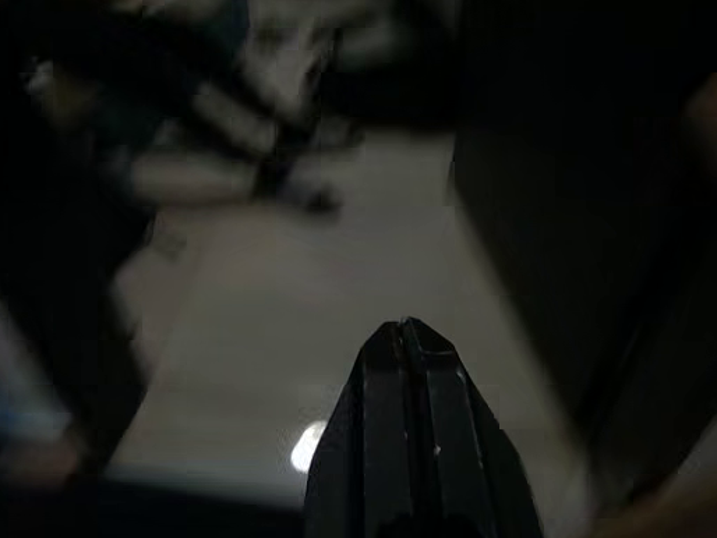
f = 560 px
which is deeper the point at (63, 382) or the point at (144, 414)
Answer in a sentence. Seen from the camera, of the point at (63, 382) and the point at (144, 414) the further one is the point at (144, 414).
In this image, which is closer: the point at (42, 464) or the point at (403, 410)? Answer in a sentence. In the depth comparison of the point at (42, 464) and the point at (403, 410), the closer one is the point at (403, 410).
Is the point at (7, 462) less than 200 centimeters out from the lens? yep
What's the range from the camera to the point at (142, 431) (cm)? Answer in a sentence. The range from the camera to the point at (142, 431) is 101.0 centimeters.
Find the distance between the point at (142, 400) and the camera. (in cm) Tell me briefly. The depth at the point at (142, 400) is 106.9 centimeters.
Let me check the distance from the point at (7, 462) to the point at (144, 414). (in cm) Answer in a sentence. The Euclidean distance from the point at (7, 462) to the point at (144, 414) measures 22.5 centimeters.
